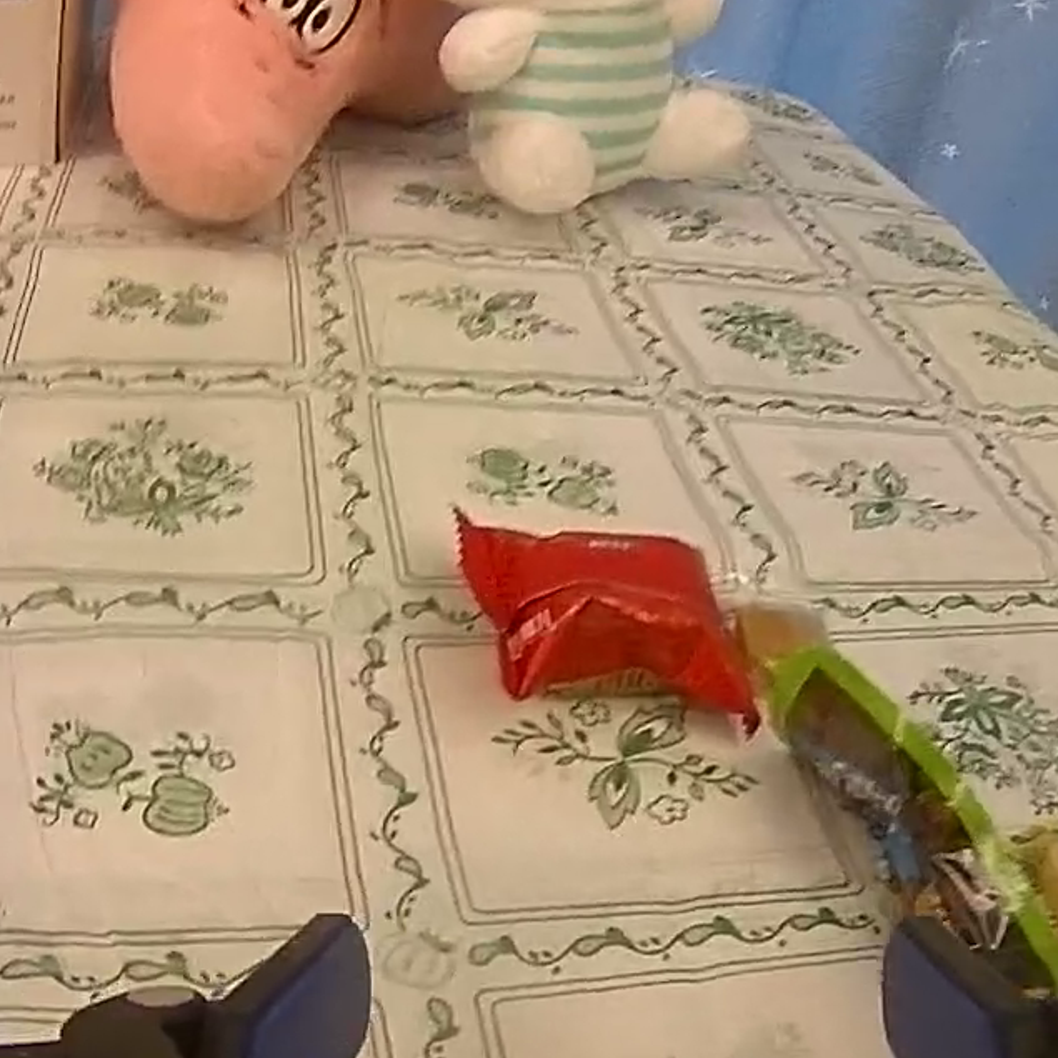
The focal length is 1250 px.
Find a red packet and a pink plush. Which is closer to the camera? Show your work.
Red packet: at (575, 602), depth ≈ 24.9 cm
Pink plush: at (269, 0), depth ≈ 37.7 cm
Comparison: 24.9 < 37.7
Closer to the camera: red packet
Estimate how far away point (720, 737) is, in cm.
26.9
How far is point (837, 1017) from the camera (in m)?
0.22
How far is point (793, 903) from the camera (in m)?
0.24
